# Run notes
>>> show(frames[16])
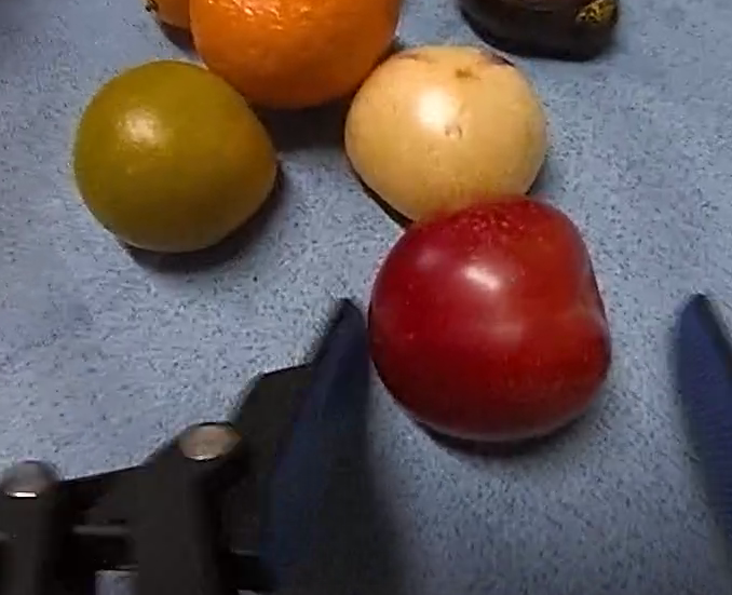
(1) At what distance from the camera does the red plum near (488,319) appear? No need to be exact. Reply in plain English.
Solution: 4 in.
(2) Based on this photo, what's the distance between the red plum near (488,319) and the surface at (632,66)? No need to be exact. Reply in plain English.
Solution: The distance is about 4 in.
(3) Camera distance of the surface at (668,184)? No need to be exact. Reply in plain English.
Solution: 5 in, roughly.
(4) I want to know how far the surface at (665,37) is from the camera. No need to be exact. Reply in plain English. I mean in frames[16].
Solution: That's 6 in.
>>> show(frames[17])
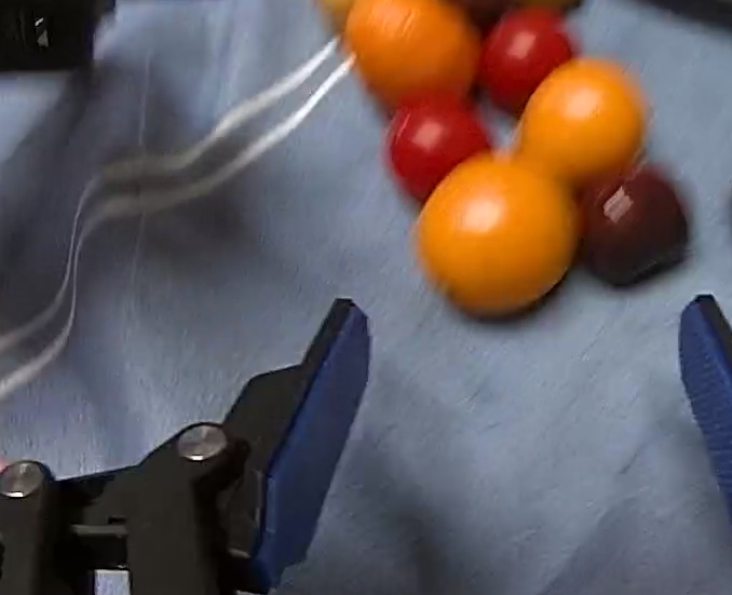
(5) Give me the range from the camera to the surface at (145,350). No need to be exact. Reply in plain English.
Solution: 7 in, roughly.
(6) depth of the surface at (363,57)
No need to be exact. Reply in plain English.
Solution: The camera is 7 in from the surface at (363,57).
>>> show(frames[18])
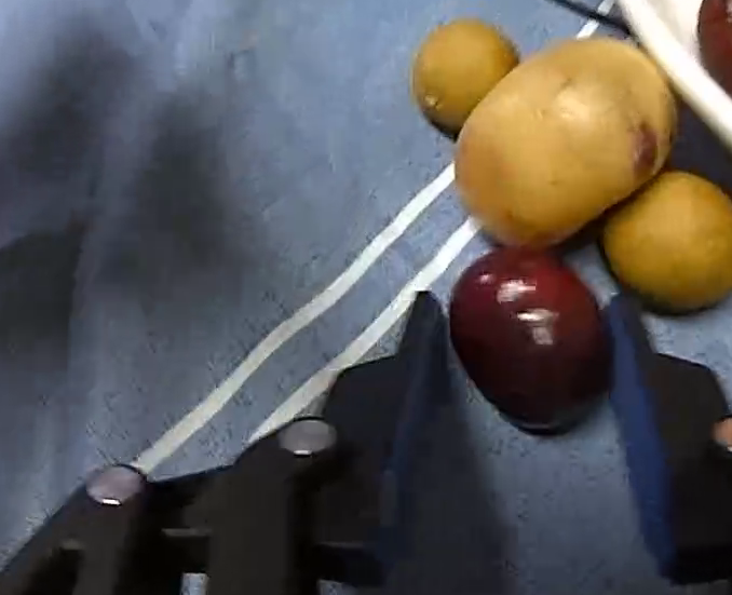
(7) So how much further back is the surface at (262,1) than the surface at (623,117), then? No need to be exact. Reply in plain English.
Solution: 3 in behind.
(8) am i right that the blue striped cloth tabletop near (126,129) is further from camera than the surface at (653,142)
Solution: yes
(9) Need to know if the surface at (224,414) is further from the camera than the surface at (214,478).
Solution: yes
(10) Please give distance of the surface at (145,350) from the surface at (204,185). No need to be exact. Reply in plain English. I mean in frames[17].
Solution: They're about 2 in apart.
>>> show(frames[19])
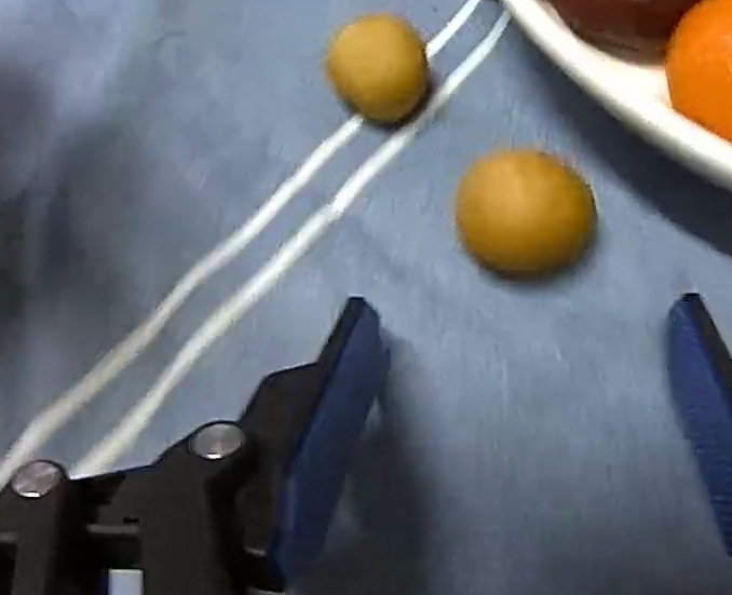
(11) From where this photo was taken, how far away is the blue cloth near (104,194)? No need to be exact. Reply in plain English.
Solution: I'd estimate 7 in.
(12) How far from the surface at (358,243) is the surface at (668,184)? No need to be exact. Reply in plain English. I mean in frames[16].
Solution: I'd say 3 in.
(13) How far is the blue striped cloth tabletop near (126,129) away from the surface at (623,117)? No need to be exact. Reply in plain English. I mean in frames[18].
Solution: Close to 5 in.
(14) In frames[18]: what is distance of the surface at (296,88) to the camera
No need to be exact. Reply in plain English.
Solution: Approximately 6 in.
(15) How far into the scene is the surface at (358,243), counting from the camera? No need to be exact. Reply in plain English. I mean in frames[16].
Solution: Roughly 5 in.
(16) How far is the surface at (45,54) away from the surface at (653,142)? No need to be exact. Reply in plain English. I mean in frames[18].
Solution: approx 7 in
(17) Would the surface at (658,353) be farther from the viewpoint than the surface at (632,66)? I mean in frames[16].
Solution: no
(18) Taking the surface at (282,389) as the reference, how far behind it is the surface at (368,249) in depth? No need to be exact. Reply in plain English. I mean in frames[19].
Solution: Something like 2 in.
